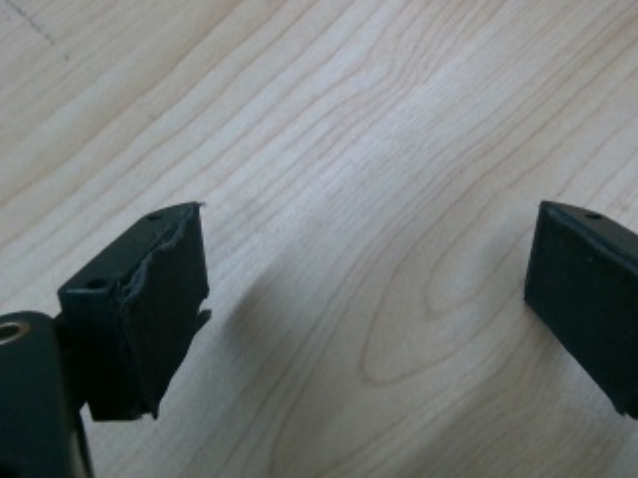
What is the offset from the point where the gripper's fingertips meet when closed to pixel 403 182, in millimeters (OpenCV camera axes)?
(8, -17, 5)

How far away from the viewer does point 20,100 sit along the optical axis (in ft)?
0.491

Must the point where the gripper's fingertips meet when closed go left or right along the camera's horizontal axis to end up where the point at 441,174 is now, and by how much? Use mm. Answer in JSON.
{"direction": "right", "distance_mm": 18}

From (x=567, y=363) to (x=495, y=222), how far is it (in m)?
0.037

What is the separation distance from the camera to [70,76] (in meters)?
0.150

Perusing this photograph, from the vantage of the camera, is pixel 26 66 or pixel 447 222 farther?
pixel 26 66

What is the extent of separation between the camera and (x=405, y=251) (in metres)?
0.108

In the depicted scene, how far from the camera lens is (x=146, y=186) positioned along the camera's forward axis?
0.422 ft

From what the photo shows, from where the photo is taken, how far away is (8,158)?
0.141m

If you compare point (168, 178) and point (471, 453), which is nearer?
point (471, 453)

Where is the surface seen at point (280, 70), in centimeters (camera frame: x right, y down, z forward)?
(-1.2, -5.3, 13.6)

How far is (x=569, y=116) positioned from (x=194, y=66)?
4.52 inches

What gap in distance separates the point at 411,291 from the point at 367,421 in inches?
1.24

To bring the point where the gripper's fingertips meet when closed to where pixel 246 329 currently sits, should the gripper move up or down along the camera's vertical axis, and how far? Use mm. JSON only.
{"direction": "down", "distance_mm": 20}

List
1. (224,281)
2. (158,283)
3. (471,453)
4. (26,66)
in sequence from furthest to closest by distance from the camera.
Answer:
(26,66), (224,281), (471,453), (158,283)

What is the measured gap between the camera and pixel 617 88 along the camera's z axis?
11.5cm

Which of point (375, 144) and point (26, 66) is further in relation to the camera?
point (26, 66)

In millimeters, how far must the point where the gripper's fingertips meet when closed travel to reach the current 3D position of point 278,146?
42

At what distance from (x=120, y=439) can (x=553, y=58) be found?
0.503 feet

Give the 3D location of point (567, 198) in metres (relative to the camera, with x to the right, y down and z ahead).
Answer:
(0.063, -0.010, 0.107)

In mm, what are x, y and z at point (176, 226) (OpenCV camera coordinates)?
(-25, -2, 76)

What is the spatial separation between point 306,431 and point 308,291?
0.106ft

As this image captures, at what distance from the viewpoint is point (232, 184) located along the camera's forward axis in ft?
0.407

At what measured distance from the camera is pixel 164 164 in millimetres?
130

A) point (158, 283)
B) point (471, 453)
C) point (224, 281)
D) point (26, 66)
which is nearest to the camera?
point (158, 283)

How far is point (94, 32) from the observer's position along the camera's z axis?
15.6 centimetres

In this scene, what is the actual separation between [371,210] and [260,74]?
0.060 metres
